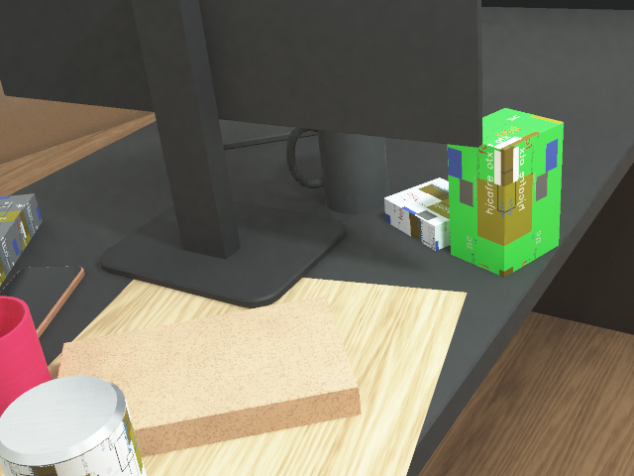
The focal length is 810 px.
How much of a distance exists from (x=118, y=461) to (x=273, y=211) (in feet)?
1.522

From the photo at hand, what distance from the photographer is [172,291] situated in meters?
0.767

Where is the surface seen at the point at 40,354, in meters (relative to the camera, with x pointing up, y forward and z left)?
(-0.089, 0.608, 0.211)

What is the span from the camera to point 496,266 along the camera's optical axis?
2.391 feet

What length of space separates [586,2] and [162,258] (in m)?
1.075

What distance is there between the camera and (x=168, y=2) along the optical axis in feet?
2.231

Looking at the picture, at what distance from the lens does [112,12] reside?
755 mm

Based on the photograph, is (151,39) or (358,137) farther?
(358,137)

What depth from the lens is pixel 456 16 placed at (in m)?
0.583

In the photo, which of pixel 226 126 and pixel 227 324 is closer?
pixel 227 324

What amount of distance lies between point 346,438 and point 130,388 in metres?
0.165

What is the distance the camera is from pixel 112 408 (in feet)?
1.457

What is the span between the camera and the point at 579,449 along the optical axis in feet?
4.912

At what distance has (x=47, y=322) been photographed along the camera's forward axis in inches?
28.80

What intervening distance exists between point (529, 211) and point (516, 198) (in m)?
0.026

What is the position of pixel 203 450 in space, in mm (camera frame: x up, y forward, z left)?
(-150, 567, 80)

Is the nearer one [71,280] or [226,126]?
[71,280]
